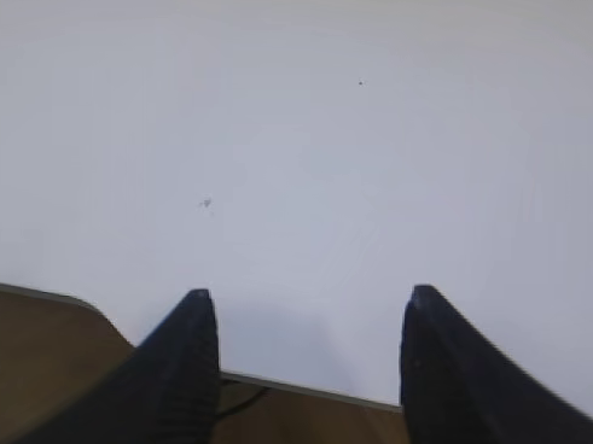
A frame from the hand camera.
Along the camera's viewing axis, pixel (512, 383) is 8 centimeters out.
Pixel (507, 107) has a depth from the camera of 39 centimeters.
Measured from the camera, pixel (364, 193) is 37 centimeters away.
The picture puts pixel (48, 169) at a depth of 38 centimeters.
